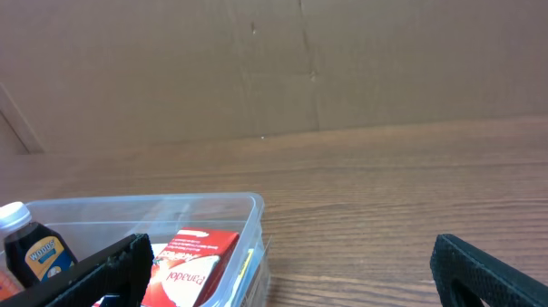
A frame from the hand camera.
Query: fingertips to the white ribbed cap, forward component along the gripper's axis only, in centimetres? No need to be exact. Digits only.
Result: 18
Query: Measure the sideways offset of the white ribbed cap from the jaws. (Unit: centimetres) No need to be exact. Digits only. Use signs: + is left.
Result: +30
